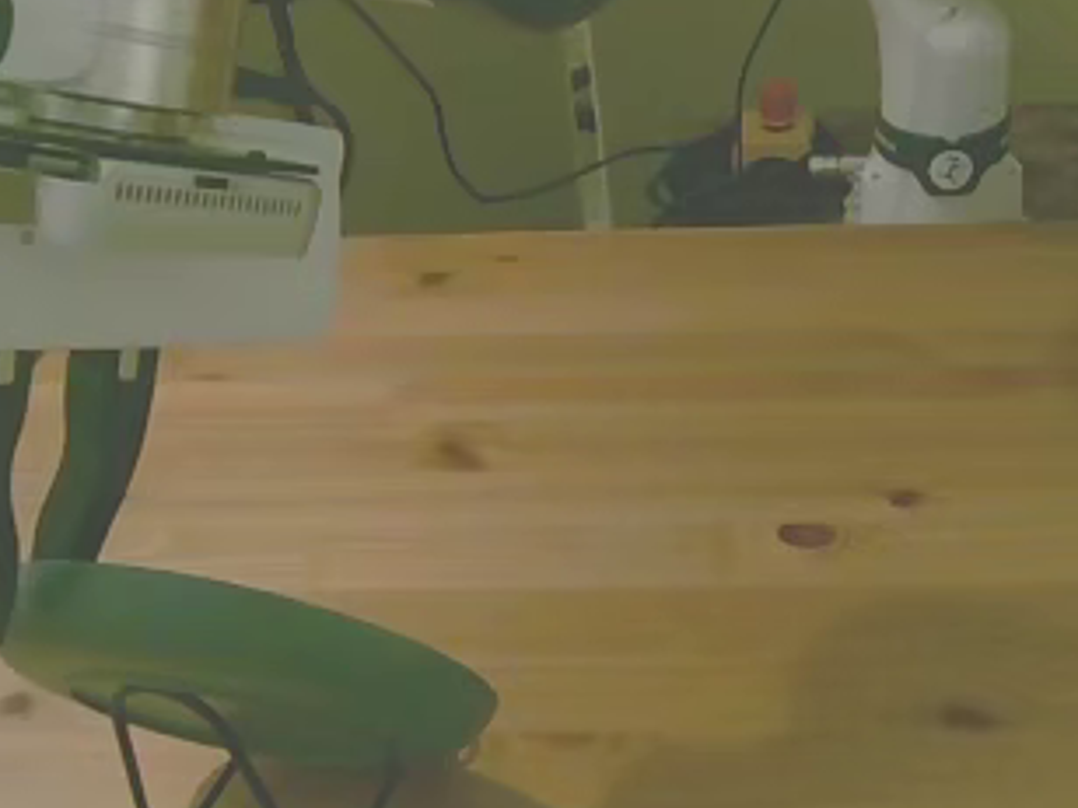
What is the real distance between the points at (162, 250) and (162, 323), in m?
0.03
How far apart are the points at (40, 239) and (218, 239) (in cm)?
6.1
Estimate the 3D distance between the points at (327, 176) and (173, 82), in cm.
9.0
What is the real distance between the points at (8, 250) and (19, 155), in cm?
2.8
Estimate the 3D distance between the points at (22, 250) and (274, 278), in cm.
9.1
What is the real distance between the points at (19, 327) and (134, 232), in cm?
4.5
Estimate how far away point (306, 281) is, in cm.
49.2
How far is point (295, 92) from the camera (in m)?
0.48
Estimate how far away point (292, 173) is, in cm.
47.7
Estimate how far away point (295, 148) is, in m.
0.47
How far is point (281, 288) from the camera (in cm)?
48.4
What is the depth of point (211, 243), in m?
0.46
